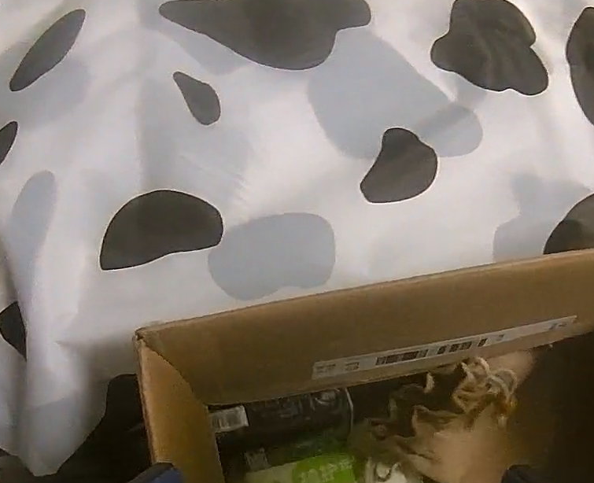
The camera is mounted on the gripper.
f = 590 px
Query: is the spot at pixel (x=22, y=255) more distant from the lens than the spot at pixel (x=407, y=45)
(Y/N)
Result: N.
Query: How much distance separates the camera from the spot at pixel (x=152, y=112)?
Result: 242mm.
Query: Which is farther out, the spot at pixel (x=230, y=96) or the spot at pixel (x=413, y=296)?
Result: The spot at pixel (x=230, y=96).
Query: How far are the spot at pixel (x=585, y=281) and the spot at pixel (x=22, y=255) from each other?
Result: 230mm.
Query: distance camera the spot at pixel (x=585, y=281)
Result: 222mm.
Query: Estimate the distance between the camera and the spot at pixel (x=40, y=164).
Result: 224mm.
